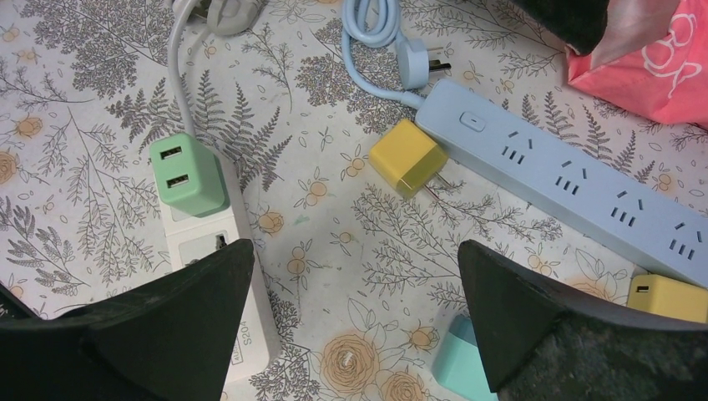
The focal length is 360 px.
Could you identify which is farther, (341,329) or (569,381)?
(341,329)

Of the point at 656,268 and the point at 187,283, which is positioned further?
the point at 656,268

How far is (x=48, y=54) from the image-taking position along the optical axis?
0.309 metres

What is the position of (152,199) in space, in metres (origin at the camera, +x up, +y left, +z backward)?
(0.004, 0.160, -0.280)

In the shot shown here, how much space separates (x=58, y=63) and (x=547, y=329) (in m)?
0.405

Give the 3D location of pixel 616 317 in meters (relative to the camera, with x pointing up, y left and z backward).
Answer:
(-0.023, -0.052, -0.072)

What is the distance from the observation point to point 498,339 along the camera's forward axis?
4.30 inches

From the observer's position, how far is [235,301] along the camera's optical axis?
0.426ft

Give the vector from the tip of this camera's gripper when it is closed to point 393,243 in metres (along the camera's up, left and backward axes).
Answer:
(-0.011, -0.028, -0.120)

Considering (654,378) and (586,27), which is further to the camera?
(586,27)

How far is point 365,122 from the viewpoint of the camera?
291mm

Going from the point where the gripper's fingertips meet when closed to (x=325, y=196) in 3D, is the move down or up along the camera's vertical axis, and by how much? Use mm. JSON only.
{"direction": "up", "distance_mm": 24}

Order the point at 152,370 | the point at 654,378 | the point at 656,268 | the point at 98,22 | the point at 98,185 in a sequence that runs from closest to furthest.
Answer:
the point at 654,378 < the point at 152,370 < the point at 656,268 < the point at 98,185 < the point at 98,22

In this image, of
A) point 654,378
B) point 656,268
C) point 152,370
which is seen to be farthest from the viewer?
point 656,268

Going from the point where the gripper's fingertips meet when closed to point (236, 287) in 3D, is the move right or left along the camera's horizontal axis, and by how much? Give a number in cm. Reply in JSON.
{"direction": "left", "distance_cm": 4.3}

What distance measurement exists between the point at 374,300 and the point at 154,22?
0.303m

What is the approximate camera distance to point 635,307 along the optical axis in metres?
0.247

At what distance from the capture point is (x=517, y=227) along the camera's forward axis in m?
0.271

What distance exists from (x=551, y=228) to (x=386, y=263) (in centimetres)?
12.7

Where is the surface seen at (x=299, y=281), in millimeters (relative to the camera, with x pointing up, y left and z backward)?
(-57, 43, -265)

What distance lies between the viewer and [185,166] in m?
0.204

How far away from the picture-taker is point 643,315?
78mm

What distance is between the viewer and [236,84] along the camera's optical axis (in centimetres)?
30.0

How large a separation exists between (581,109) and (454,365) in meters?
0.225

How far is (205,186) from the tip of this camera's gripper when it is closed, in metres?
0.110

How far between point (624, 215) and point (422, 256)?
14.0 cm

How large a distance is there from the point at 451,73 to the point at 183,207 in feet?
0.753
